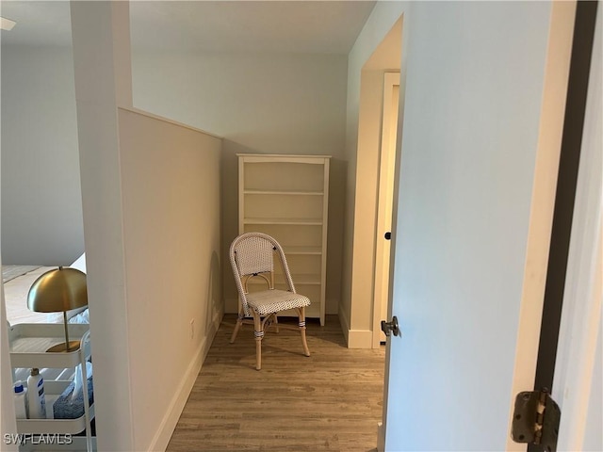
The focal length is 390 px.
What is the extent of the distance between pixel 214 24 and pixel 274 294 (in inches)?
79.6

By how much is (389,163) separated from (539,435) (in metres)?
2.48

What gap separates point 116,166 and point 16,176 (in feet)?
10.0

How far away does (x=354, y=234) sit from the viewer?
301 cm

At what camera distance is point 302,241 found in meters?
3.78

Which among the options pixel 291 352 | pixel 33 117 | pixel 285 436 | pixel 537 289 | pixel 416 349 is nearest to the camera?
pixel 537 289

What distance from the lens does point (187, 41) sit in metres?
3.21

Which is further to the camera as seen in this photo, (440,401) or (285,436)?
(285,436)

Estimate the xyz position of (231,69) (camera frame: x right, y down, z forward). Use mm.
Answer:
(-634, -1417, 3545)

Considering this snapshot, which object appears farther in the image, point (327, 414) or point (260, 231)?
point (260, 231)

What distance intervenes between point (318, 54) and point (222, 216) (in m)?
1.71

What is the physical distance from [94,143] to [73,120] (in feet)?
9.00

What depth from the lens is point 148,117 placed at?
168 centimetres

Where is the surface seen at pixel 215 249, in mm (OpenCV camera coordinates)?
(-732, 196, 3332)

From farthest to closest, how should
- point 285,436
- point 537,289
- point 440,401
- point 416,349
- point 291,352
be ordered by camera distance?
point 291,352, point 285,436, point 416,349, point 440,401, point 537,289

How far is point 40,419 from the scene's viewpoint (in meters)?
1.57

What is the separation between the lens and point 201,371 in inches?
107

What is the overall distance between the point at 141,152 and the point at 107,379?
35.8 inches

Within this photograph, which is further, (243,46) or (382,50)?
(243,46)

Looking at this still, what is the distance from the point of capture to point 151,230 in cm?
175

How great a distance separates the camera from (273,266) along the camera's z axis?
346cm

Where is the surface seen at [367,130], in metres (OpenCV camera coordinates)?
(0.49, -0.70, 2.87)

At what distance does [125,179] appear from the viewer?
1.47 meters
